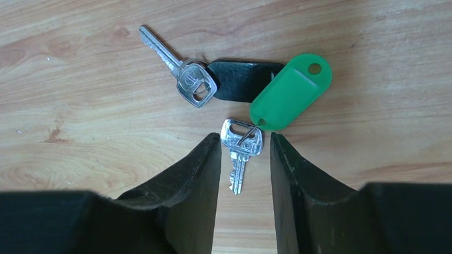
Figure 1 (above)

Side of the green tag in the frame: right.
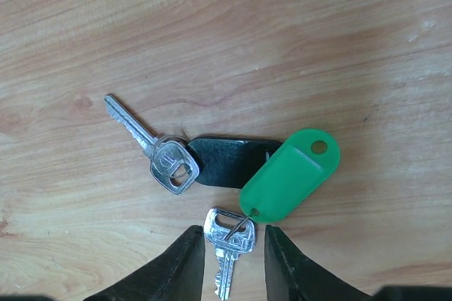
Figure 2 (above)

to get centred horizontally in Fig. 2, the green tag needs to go left.
